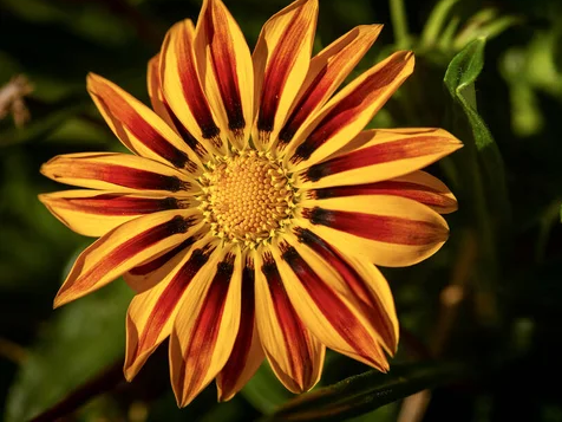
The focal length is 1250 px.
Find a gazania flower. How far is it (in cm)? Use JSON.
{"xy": [253, 203], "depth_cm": 24.2}
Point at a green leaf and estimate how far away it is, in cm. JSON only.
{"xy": [479, 163], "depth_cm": 24.3}
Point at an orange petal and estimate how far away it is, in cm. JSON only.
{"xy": [380, 156], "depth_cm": 21.8}
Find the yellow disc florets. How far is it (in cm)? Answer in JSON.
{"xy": [247, 197], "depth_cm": 24.3}
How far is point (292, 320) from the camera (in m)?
0.225
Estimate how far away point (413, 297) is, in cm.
29.7
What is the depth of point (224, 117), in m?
0.238
